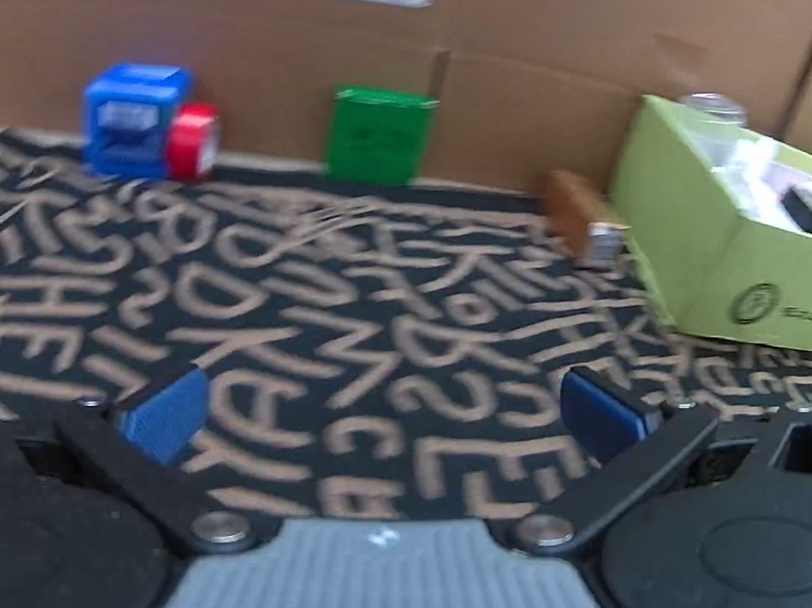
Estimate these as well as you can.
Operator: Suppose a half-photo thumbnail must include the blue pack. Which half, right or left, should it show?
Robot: left
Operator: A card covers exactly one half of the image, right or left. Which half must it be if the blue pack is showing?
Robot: right
